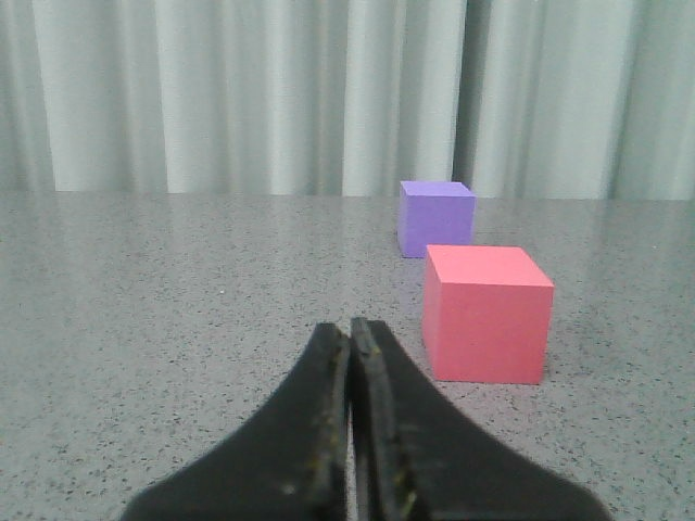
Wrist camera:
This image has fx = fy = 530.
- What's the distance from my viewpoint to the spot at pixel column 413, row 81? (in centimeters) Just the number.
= 69.0
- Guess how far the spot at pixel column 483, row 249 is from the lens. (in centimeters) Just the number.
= 33.2
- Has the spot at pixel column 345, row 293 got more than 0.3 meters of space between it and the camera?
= Yes
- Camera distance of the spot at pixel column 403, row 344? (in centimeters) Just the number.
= 33.9
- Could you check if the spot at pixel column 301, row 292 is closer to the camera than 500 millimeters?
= Yes
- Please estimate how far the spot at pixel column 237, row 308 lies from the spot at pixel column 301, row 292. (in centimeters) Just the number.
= 5.3
